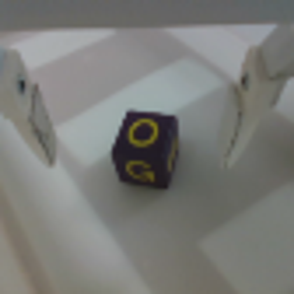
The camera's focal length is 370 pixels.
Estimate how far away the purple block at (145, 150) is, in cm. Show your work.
True size ≈ 4.7 cm
Edge pixels: (145, 113), (145, 183)
Size in pixels = 183 - 113 = 70 px
Distance from the camera = focal length × true size / size in pixels = 370 × 4.7 / 70 = 24.8 cm
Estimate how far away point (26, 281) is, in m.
0.216
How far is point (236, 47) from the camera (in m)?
0.344
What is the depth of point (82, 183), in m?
0.259
